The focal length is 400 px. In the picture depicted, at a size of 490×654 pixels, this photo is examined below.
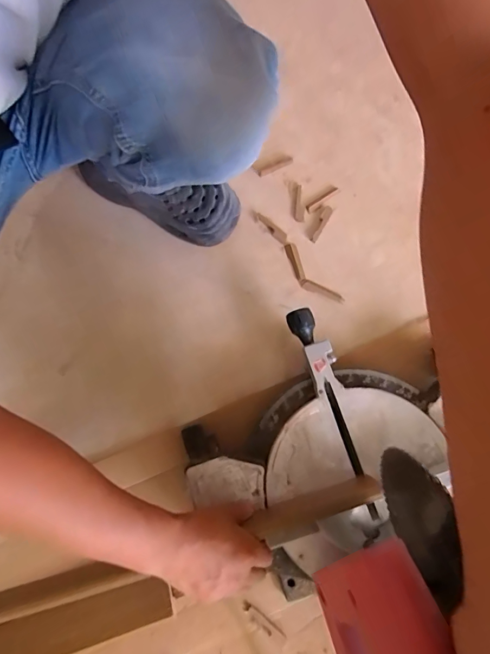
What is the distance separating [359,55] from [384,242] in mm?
355

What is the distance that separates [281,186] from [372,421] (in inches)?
16.63

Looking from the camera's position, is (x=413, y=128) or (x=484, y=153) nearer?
(x=484, y=153)

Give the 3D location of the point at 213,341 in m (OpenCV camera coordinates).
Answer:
(-0.055, 0.026, 0.695)

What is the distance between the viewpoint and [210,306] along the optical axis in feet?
2.324

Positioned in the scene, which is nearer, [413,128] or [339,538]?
[339,538]

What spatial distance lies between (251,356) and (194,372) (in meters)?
0.105

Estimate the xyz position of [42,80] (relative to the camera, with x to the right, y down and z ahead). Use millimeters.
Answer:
(-180, -219, 354)

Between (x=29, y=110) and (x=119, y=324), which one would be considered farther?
(x=119, y=324)

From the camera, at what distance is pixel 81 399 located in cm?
64.7

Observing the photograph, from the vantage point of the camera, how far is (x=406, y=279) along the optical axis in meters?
0.638

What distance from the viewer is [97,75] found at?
10.95 inches

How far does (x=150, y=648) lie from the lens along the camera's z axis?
22.20 inches

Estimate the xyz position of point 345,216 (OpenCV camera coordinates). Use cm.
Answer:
(17.2, -19.0, 68.1)

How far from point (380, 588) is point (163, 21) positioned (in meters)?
0.339

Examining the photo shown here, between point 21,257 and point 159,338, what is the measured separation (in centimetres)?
27.6

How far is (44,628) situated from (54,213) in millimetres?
652

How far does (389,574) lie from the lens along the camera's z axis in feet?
0.600

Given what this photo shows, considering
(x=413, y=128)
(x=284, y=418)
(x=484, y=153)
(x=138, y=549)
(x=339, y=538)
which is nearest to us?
(x=484, y=153)

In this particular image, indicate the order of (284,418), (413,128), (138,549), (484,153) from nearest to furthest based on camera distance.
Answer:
(484,153)
(138,549)
(284,418)
(413,128)

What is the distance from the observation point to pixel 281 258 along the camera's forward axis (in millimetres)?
673

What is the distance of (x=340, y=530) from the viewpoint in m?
0.491

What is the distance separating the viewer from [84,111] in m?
0.303
